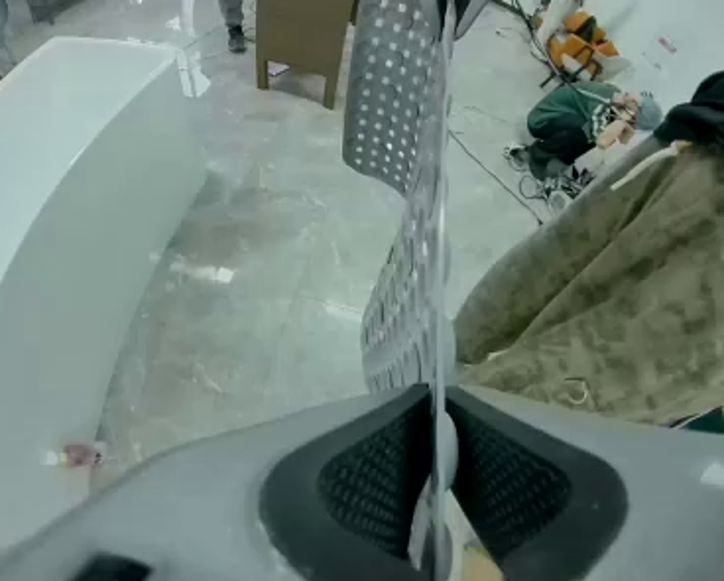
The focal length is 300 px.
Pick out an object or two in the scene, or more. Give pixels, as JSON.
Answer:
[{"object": "mat", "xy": [406, 99]}]

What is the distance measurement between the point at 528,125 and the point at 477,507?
2.030m

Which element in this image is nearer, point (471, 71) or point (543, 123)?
point (543, 123)

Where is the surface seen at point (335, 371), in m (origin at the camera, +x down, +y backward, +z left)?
(0.274, -1.031, 0.094)

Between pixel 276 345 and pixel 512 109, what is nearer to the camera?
pixel 276 345

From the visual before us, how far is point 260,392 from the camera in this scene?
97.2 centimetres

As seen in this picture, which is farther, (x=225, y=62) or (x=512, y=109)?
(x=512, y=109)

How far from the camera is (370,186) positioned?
130.9 centimetres

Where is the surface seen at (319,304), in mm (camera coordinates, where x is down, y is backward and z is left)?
(51, -1100, 153)

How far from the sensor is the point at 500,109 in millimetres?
1758

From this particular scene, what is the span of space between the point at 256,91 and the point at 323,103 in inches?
14.91

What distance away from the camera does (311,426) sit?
83 mm

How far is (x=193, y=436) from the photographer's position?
893 mm

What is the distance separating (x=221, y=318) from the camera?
3.375ft

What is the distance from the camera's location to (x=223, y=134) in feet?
4.191

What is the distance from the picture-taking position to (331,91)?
52.93 inches

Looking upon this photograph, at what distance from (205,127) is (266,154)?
1.215 ft

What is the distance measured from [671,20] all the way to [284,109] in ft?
10.454
